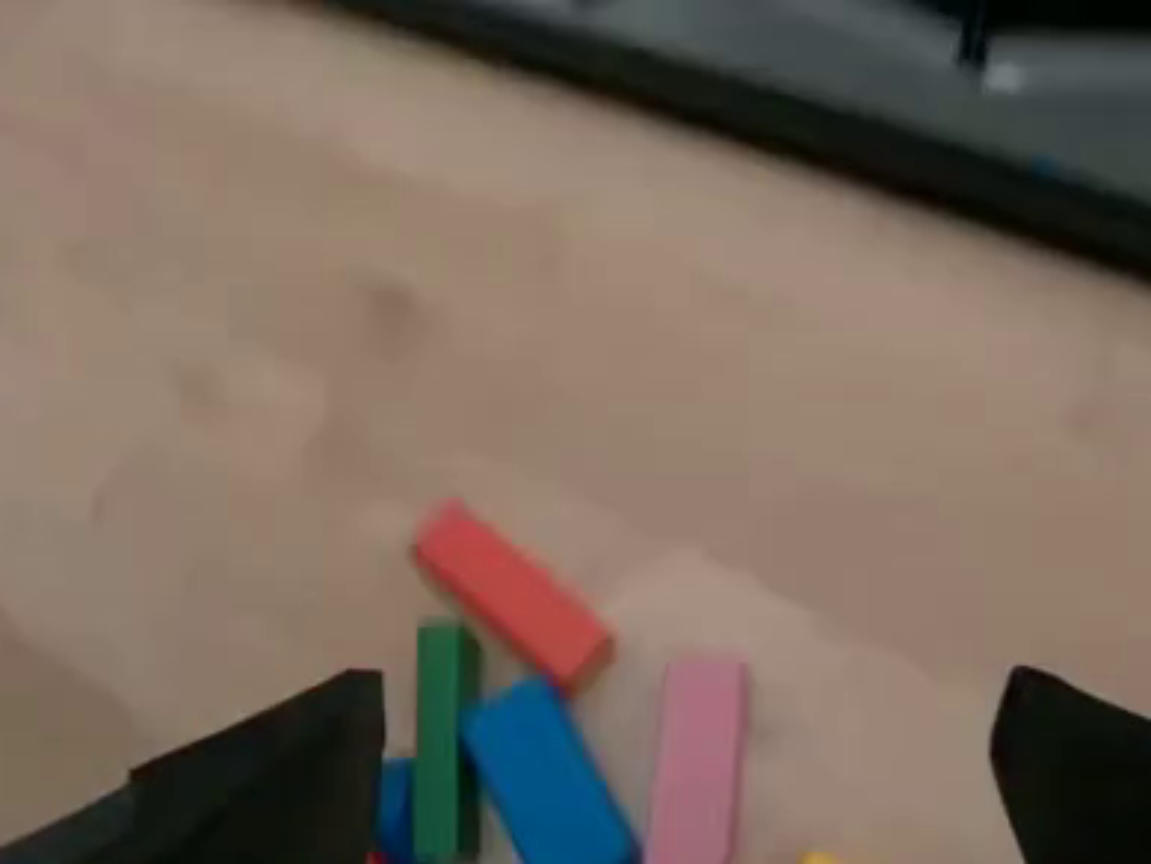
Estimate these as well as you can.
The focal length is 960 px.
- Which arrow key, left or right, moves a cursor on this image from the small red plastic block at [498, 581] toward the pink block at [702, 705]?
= right
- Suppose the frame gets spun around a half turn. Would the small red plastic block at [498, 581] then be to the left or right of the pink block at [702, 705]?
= right
